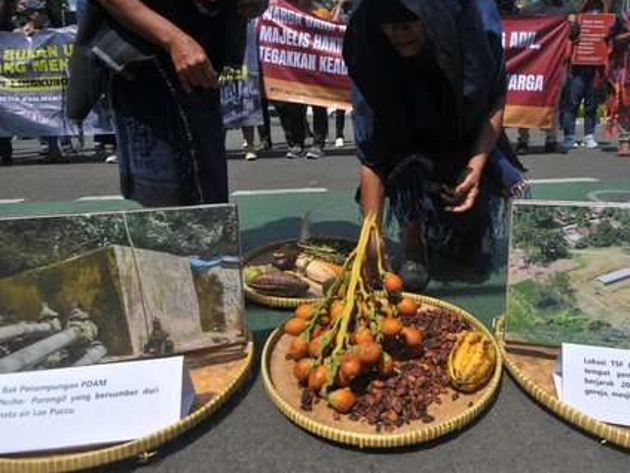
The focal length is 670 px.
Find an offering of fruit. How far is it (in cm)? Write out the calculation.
Position in the image: (352, 326)
Edge pixels: (326, 397), (375, 217)
Apparent span = √((375 - 326)² + (397 - 217)²) = 187 px
True span ≈ 43.0 cm
Distance from the camera = focal length · true span / apparent span = 670 · 43.0 / 187 = 154.1 cm
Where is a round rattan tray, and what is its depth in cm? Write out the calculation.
Position in the image: (366, 432)
Edge pixels: (268, 393), (491, 399)
Apparent span = √((491 - 268)² + (399 - 393)²) = 223 px
True span ≈ 49.6 cm
Distance from the camera = focal length · true span / apparent span = 670 · 49.6 / 223 = 149.0 cm
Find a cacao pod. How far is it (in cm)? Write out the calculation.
Position in the image: (471, 362)
Edge pixels: (461, 390), (482, 332)
Apparent span = √((482 - 461)² + (390 - 332)²) = 62 px
True span ≈ 14.4 cm
Distance from the camera = focal length · true span / apparent span = 670 · 14.4 / 62 = 155.6 cm
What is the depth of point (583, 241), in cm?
160.3
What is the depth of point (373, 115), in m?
2.081
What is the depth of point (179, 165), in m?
1.951
